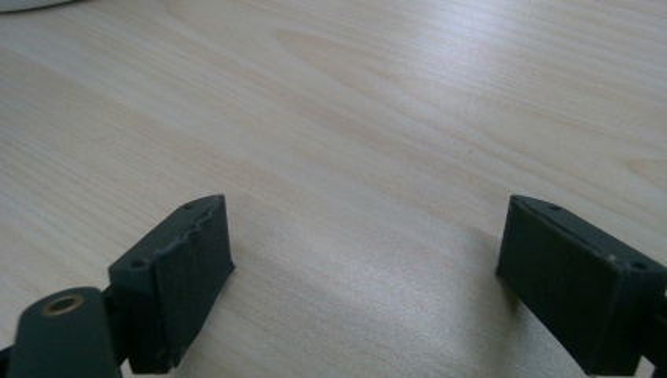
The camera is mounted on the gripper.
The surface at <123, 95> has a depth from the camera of 13.6cm.
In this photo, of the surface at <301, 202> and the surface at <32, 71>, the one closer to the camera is the surface at <301, 202>.
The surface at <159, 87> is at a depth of 13.8cm.
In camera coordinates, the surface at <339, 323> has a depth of 9.6cm.
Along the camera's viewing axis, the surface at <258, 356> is 9.2cm out.
